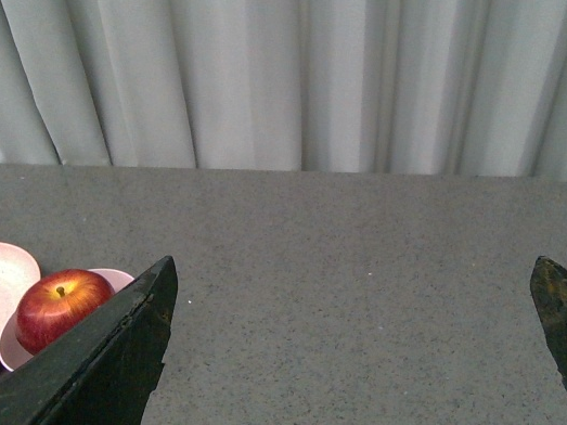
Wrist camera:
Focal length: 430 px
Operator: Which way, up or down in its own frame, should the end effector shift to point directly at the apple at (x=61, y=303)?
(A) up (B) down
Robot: B
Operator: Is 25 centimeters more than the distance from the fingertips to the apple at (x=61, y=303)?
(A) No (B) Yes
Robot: A
